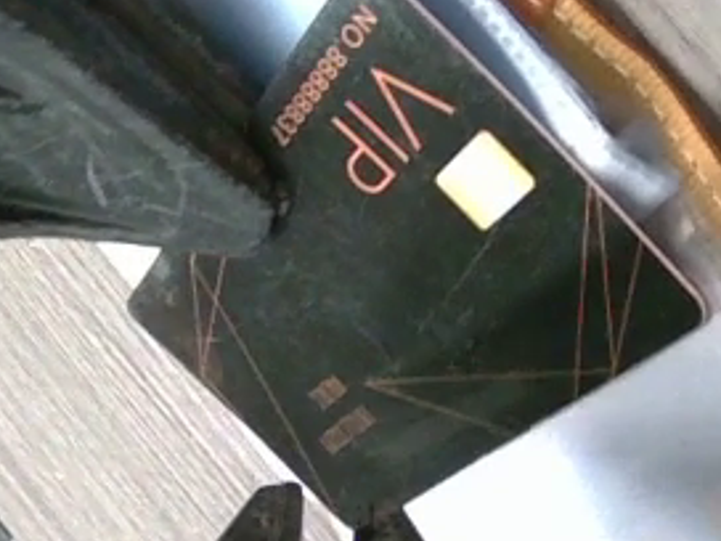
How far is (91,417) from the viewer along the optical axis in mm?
257

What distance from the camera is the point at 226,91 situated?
0.474 ft

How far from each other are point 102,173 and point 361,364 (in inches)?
1.74

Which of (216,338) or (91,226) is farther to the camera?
(216,338)

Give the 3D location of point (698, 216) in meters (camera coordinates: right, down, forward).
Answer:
(0.037, -0.006, 0.127)

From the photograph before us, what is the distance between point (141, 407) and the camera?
0.784 feet

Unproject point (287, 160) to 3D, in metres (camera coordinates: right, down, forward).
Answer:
(-0.009, -0.014, 0.148)

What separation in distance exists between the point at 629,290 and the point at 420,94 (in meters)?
0.032

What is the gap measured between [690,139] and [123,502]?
0.184 m

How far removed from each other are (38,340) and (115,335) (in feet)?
0.110

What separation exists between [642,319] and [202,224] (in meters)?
0.057

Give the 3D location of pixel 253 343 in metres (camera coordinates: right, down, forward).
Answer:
(-0.016, 0.011, 0.172)

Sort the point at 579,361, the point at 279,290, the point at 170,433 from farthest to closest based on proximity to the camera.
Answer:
the point at 170,433
the point at 279,290
the point at 579,361

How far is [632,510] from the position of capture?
0.157 metres

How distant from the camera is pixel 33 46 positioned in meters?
0.125

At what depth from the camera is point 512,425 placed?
0.149 meters

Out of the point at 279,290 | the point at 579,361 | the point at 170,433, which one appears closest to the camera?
the point at 579,361

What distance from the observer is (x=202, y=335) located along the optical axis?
17.8 centimetres

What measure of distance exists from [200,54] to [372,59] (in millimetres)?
23

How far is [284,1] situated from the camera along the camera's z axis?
0.465ft

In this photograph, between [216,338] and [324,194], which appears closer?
[324,194]

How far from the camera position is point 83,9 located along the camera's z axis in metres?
0.130
